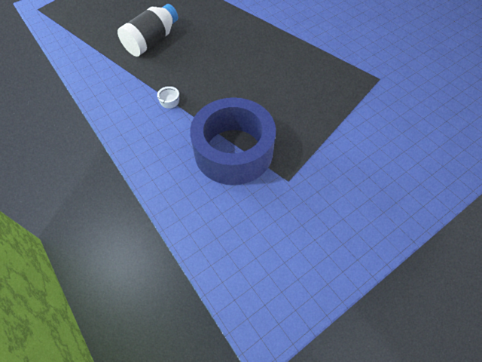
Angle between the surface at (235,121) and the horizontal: 90 deg
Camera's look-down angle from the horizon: 59 deg
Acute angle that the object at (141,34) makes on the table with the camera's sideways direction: 53 deg
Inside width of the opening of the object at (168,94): 3 cm
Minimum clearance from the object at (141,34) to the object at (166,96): 9 cm
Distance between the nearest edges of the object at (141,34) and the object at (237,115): 19 cm
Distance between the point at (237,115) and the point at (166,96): 13 cm
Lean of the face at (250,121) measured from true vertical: 0 deg
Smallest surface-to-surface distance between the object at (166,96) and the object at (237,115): 7 cm
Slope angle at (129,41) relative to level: 90 deg
